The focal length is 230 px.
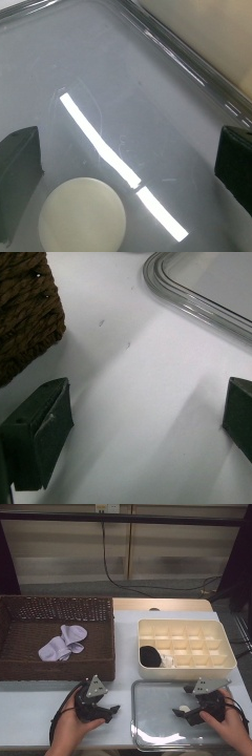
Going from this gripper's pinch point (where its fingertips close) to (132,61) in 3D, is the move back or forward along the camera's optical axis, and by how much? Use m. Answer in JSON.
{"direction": "forward", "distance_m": 0.029}

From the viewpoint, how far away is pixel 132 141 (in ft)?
0.380

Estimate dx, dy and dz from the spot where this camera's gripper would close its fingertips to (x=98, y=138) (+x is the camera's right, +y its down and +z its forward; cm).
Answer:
(-1.4, -0.2, 0.3)

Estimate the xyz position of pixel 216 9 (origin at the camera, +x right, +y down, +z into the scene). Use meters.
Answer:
(0.045, -0.057, 0.116)

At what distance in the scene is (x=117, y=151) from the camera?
0.370ft

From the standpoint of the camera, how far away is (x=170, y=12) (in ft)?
0.469

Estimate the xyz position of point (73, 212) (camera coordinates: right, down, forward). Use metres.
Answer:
(-0.022, 0.037, 0.094)

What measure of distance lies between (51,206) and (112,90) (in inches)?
2.73

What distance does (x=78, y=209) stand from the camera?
3.74 inches

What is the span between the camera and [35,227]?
3.68 inches

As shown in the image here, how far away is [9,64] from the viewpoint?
0.135 m

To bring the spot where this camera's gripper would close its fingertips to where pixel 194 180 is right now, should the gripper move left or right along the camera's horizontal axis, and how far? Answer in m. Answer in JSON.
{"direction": "right", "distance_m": 0.032}

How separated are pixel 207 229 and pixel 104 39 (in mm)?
124

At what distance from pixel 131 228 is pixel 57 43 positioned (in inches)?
4.69

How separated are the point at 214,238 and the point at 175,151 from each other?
1.59 inches

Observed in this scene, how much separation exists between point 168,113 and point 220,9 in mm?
56

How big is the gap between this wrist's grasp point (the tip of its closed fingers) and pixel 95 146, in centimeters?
1.5

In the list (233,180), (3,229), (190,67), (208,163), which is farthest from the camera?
(190,67)

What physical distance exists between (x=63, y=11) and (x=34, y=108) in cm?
8.4

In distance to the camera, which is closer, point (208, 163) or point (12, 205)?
point (12, 205)

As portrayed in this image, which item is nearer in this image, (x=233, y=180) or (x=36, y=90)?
(x=233, y=180)

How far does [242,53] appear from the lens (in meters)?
0.117

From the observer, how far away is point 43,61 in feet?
0.453

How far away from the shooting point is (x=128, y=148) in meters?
0.114

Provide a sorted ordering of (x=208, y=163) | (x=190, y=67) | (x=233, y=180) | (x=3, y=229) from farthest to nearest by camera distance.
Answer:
(x=190, y=67) > (x=208, y=163) > (x=233, y=180) > (x=3, y=229)

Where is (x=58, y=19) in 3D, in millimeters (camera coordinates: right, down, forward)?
(-48, -76, 157)

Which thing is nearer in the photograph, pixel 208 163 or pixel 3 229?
pixel 3 229
